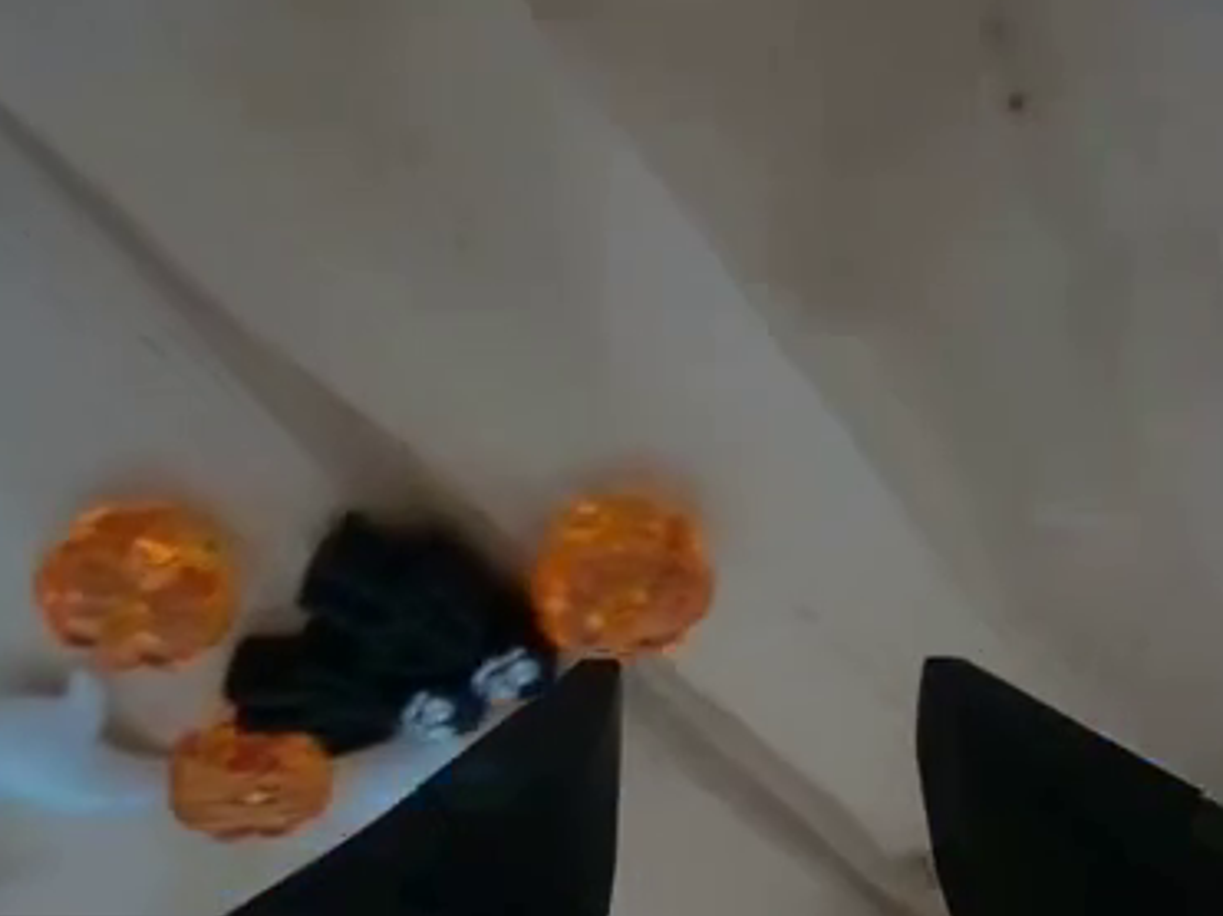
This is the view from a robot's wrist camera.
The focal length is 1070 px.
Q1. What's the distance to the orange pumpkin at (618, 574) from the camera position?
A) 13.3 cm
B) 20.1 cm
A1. A)

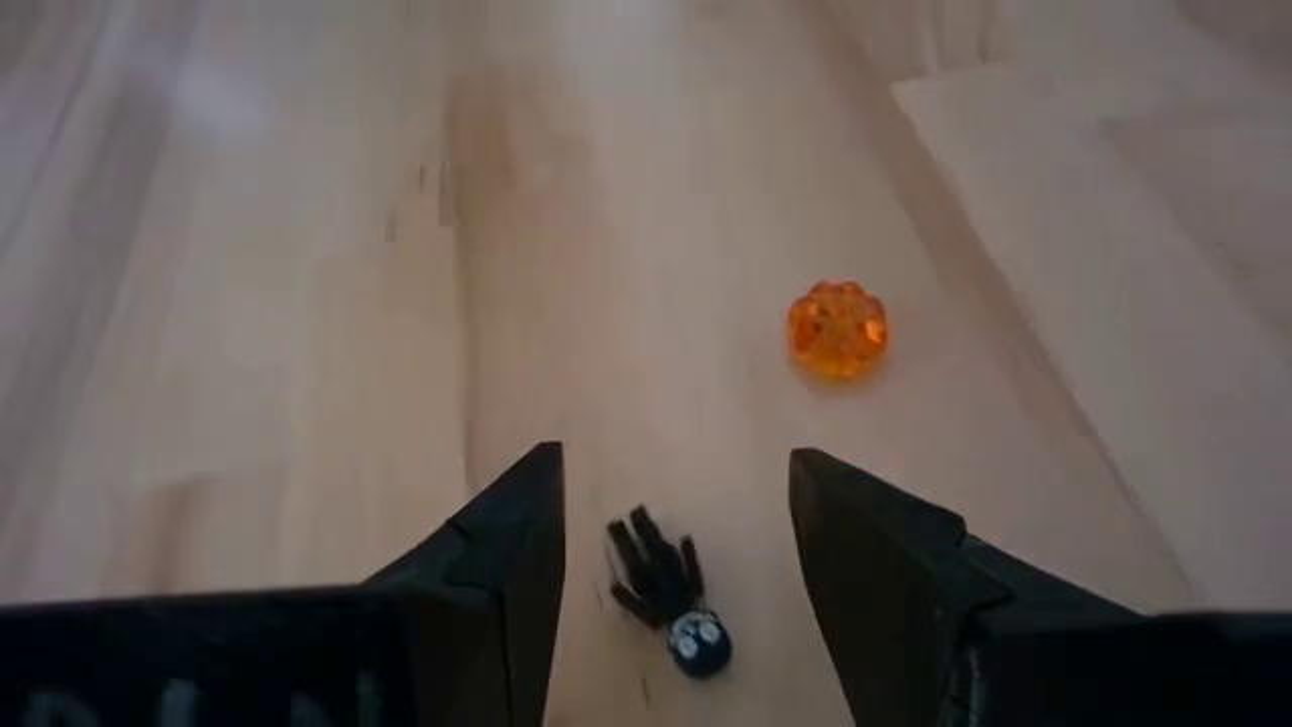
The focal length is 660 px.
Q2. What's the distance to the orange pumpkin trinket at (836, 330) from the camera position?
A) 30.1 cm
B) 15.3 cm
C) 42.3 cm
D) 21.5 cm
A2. B)

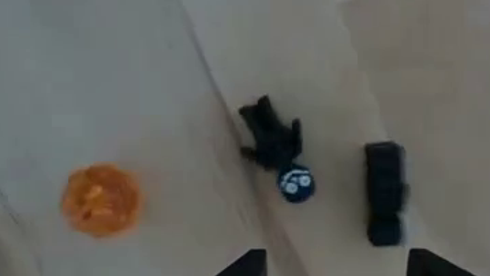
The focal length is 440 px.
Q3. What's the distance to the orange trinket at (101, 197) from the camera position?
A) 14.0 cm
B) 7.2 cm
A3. A)

